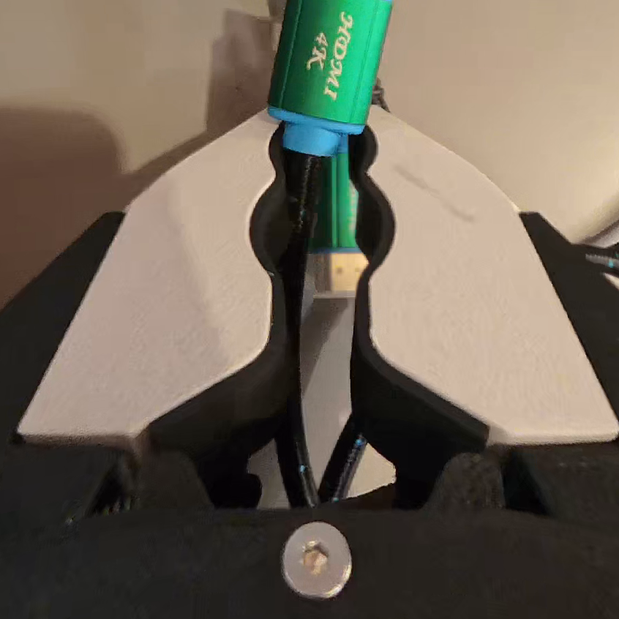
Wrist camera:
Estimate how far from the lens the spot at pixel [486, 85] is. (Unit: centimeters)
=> That's 17.0 centimeters.
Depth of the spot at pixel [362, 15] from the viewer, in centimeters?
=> It's about 9.7 centimeters away.
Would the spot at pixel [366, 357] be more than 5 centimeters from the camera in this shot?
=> yes
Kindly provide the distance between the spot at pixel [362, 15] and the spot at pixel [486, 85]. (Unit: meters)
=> Estimated: 0.088 meters.
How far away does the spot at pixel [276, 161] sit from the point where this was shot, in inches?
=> Estimated at 4.3 inches.
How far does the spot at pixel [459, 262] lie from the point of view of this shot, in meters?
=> Its depth is about 0.086 meters.
